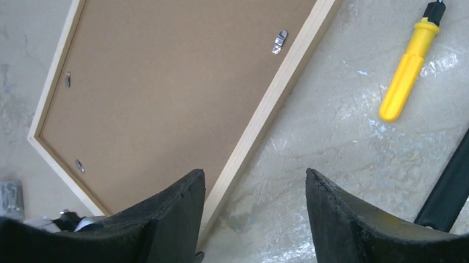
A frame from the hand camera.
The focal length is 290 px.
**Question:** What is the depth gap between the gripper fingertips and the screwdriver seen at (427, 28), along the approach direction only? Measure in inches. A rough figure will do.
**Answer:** I'd say 5 in.

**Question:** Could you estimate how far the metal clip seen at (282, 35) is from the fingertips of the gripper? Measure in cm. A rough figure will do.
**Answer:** Roughly 18 cm.

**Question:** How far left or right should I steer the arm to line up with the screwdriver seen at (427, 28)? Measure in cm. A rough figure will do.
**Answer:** Maybe 13 cm right.

